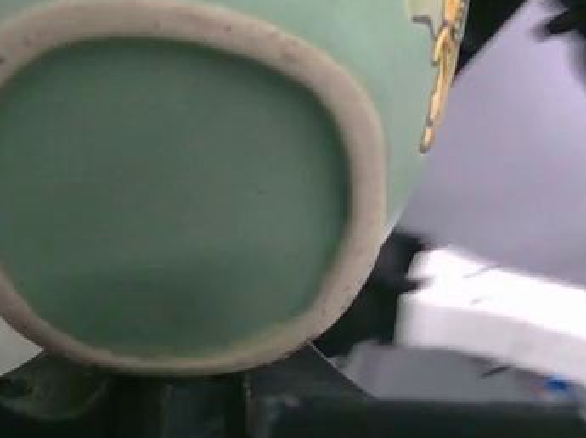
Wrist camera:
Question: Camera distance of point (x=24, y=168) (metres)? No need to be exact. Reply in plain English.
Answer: Maybe 0.06 m.

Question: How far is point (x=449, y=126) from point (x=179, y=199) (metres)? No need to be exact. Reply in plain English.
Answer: About 0.70 m, straight-line.

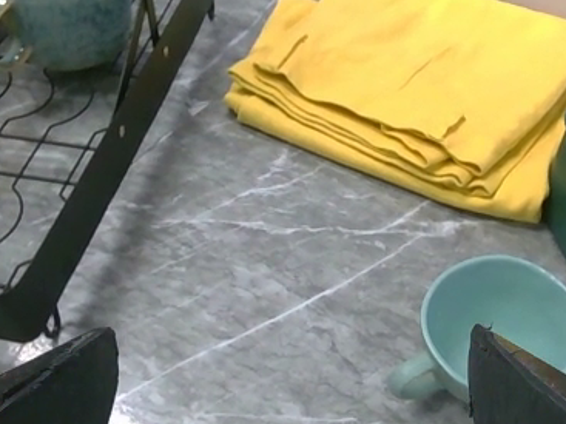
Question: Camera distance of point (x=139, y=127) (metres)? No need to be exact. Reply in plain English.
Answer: Maybe 0.47 m.

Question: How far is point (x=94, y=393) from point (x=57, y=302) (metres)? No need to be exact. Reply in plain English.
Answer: About 0.29 m, straight-line.

